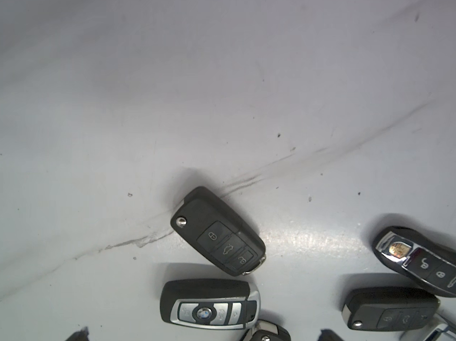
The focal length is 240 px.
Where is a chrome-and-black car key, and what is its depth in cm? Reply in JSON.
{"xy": [378, 308], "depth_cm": 17.6}
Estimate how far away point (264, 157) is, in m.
0.148
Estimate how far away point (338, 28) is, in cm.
12.1
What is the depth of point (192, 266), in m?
0.181
